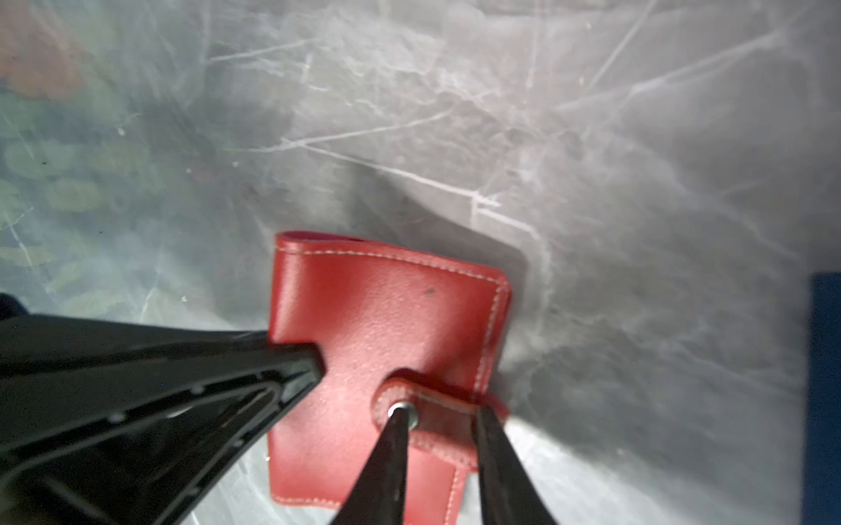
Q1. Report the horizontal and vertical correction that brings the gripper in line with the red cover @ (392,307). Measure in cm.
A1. 1.4 centimeters left, 2.8 centimeters up

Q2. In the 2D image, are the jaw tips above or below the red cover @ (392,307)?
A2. below

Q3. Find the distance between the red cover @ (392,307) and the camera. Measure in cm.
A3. 10.0 centimeters

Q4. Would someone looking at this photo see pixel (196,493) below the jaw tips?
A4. yes

